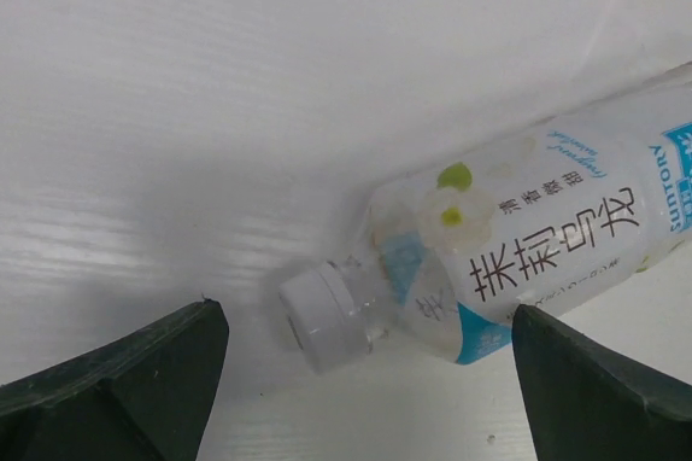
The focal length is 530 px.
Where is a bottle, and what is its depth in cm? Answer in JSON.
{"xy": [527, 225], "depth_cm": 14.8}
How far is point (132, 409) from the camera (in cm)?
9.6
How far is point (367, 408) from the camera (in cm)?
19.9
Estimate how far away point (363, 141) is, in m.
0.197
